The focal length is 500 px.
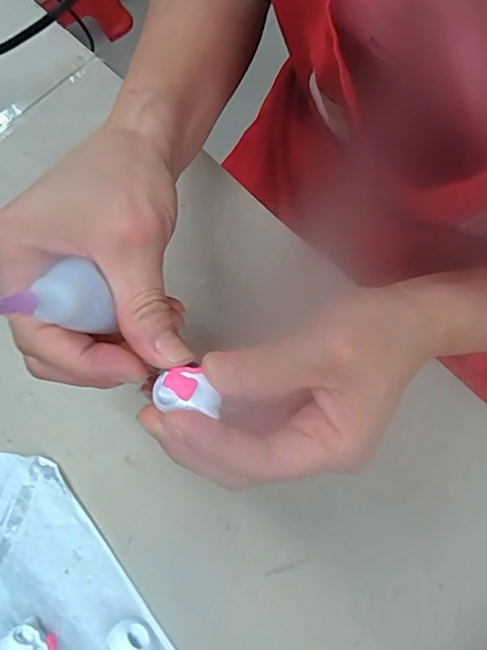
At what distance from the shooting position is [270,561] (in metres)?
0.283

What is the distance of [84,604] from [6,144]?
0.295m

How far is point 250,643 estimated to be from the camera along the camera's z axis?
276 millimetres

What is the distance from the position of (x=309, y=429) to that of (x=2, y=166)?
0.289 m

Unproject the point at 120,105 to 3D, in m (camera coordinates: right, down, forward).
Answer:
(-0.056, -0.102, 0.232)

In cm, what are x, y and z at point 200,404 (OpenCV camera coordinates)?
(-1.5, 2.9, 19.2)

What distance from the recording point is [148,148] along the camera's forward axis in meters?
0.218

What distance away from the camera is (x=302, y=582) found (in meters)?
0.277

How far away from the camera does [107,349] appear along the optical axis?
19.7 cm

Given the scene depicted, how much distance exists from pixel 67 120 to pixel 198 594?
0.320 meters

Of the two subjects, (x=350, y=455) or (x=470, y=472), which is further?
(x=470, y=472)

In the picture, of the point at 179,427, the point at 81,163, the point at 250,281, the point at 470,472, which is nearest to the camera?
the point at 179,427

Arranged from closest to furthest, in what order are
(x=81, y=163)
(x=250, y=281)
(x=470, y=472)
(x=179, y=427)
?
(x=179, y=427) < (x=81, y=163) < (x=250, y=281) < (x=470, y=472)

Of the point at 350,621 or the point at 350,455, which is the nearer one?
the point at 350,455

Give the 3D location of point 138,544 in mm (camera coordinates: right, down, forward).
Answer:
(-55, 120, 293)

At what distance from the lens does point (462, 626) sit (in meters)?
0.261

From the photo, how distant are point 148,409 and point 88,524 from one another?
13.4 centimetres

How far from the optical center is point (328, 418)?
0.201 m

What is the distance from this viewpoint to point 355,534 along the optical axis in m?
0.279

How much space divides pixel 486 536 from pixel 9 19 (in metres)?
0.718

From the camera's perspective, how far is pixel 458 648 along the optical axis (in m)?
0.260

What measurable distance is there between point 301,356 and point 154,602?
17.4cm

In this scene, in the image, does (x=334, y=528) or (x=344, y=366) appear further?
(x=334, y=528)
